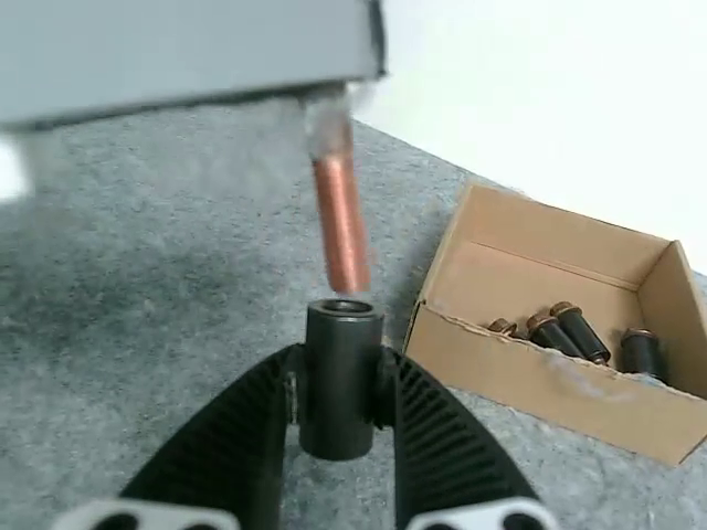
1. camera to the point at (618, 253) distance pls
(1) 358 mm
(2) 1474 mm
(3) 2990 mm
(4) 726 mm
1
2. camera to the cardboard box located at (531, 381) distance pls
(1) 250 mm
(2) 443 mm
1
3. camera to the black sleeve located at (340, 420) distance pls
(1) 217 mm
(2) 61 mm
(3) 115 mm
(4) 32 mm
3
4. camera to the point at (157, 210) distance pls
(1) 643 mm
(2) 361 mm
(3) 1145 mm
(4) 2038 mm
2
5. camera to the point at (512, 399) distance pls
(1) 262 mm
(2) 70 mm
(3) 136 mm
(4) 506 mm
1
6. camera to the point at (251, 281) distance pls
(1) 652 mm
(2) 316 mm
2
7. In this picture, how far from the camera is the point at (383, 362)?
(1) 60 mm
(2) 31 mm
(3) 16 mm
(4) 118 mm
4
